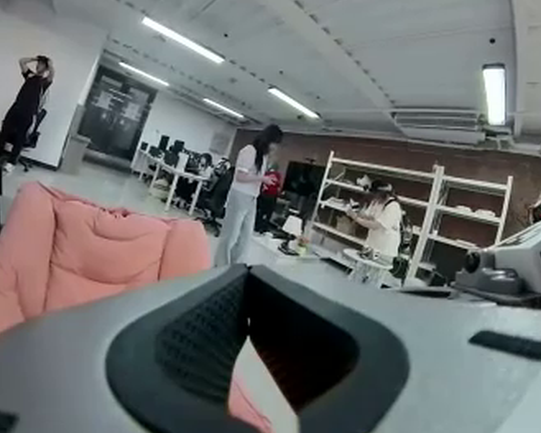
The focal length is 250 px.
how far away is the point at (272, 94) from the camera in this shot
Measure in cm. Use a full sentence.
Answer: The camera depth at the point at (272, 94) is 453 centimetres.
Give a pixel on the pink chair, and its distance along the optical axis in cm.
Answer: (79, 259), 65 centimetres
